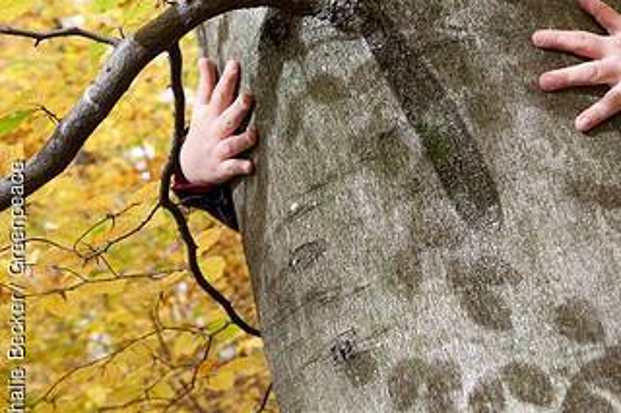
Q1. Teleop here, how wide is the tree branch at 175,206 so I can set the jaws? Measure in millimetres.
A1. 10 mm

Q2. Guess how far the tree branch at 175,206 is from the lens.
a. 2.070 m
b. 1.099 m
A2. b

